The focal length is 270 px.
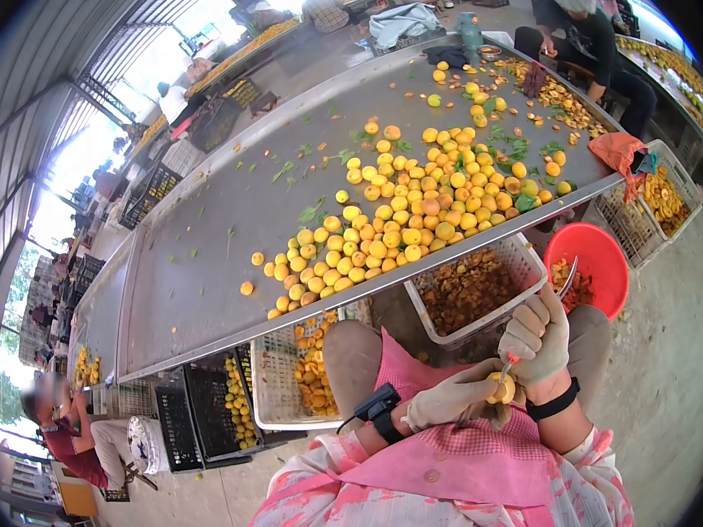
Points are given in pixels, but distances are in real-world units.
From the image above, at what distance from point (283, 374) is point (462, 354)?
0.631 metres

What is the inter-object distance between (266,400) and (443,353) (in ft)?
1.995

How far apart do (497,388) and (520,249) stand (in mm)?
526

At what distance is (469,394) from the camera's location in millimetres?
274

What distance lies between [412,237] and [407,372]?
12.27 inches

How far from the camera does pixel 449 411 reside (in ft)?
0.931

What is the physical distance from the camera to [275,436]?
73.2 cm

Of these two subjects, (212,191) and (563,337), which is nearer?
(563,337)

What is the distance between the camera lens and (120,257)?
1.498 metres

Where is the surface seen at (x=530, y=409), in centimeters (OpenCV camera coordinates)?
(23.3, 18.2, 25.2)

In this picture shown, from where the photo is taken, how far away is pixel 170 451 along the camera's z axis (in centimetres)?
80.6

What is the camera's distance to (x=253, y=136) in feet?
3.767

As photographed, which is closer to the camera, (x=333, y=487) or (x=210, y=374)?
(x=333, y=487)

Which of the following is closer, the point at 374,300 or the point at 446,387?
the point at 446,387

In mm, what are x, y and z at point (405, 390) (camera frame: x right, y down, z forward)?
(113, 259, 504)

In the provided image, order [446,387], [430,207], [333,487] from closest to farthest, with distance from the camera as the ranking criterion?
[333,487] → [446,387] → [430,207]

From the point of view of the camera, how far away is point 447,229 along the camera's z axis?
1.730 ft

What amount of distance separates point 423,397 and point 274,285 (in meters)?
0.520

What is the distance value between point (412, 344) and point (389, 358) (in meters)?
0.391

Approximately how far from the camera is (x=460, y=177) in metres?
0.564

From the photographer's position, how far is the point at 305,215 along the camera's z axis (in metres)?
0.776

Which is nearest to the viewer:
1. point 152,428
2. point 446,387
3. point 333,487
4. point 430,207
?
point 333,487

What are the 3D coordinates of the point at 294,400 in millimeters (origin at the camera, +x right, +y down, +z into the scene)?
(-210, 511, 904)
